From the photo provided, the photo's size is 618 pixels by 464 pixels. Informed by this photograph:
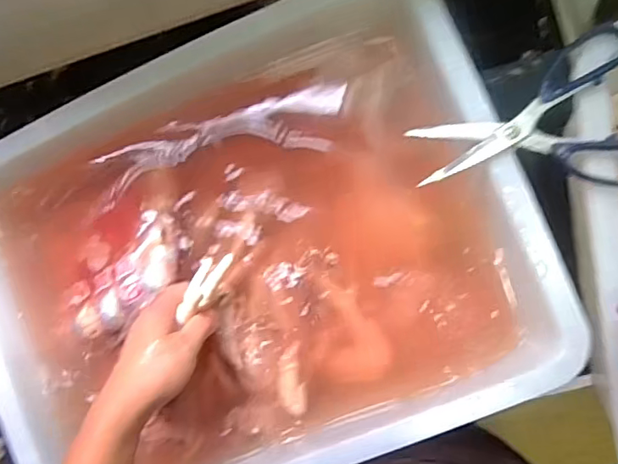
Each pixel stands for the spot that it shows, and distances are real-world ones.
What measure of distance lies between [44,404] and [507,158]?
0.46 m

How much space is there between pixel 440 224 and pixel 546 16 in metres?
0.27

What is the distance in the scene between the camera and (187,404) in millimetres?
526

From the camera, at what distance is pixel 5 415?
1.483 feet

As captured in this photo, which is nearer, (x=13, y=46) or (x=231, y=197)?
(x=231, y=197)

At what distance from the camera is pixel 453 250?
0.52 metres

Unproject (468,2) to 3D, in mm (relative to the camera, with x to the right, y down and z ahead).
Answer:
(170, -247, 633)

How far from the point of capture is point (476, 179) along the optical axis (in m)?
0.51

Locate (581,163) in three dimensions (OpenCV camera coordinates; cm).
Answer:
(21.7, -5.4, 46.7)

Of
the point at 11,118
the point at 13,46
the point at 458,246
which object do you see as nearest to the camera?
the point at 458,246

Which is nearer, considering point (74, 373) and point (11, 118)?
point (74, 373)

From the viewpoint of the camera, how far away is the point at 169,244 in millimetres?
517

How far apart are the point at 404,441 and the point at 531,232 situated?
200mm

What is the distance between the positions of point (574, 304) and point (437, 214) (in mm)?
137

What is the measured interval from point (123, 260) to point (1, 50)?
16.06 inches

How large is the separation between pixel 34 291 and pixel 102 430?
208 mm

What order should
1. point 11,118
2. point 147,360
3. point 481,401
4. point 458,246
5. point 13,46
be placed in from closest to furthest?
point 147,360
point 481,401
point 458,246
point 11,118
point 13,46

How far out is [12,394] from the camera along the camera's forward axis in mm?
459

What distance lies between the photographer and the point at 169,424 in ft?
1.67

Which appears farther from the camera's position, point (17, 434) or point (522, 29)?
point (522, 29)

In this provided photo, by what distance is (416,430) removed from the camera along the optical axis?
1.531ft

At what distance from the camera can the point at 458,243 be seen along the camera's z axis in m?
0.52

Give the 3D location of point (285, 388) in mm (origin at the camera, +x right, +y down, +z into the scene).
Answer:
(-23, 152, 519)
